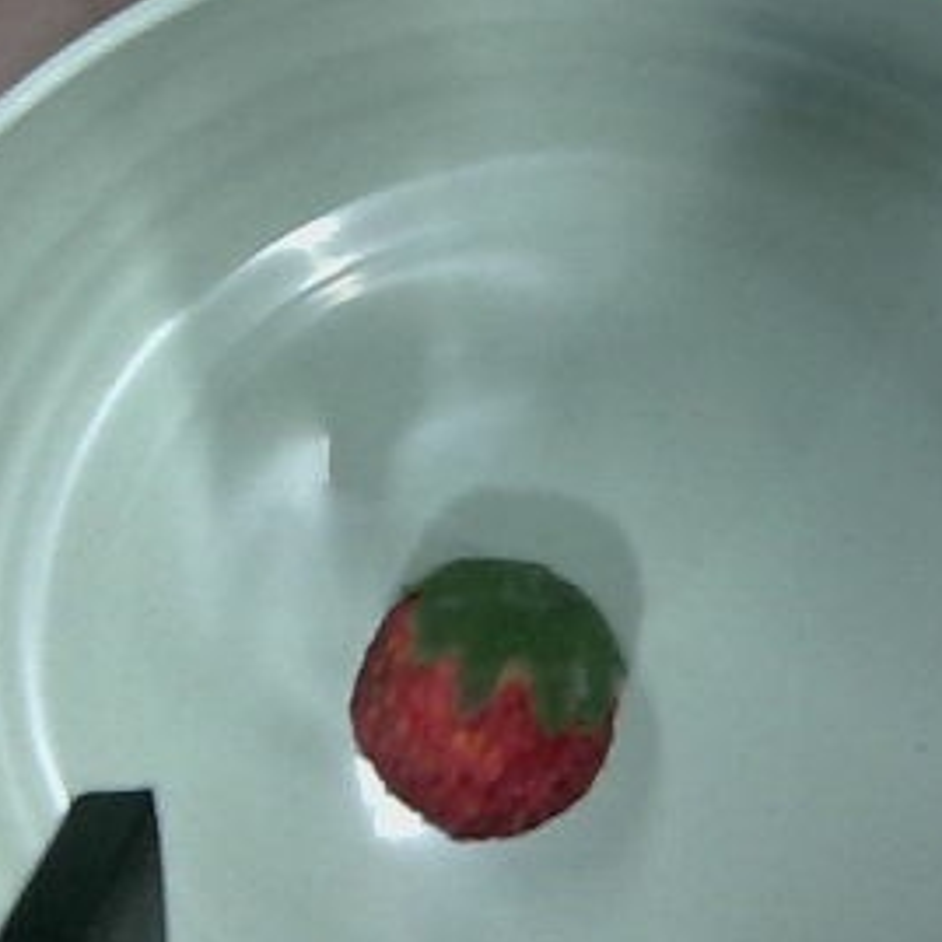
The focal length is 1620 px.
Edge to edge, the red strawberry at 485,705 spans 36 millimetres.
